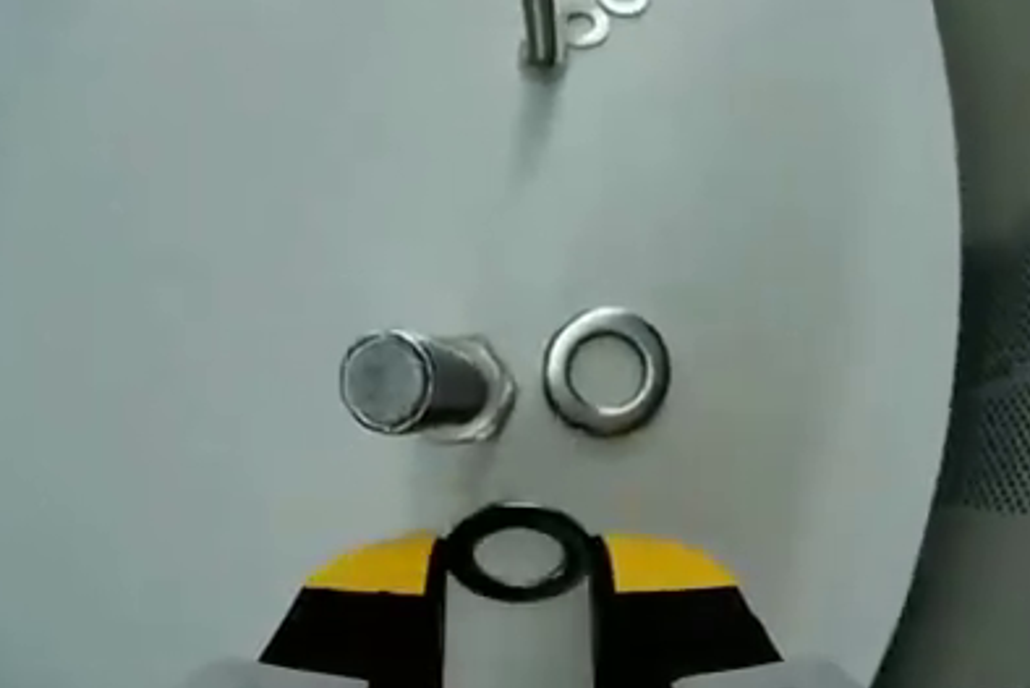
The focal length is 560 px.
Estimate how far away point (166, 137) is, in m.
0.200
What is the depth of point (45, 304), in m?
0.194
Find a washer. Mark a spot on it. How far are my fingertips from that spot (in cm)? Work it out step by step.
Where the fingertips would meet: at (498, 506), depth ~ 12.4 cm
Washer: at (605, 323), depth ~ 16.1 cm
Ahead = object depth - fingertip depth = 16.1 - 12.4 = 3.7 cm
Right of the fingertips ~ 3.1 cm
Down from the fingertips ~ -4.2 cm
Distance = sqrt(ahead**2 + right**2 + down**2) = sqrt(3.7**2 + 3.1**2 + (-4.2)**2) = 6.4 cm
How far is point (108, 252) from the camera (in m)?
0.193
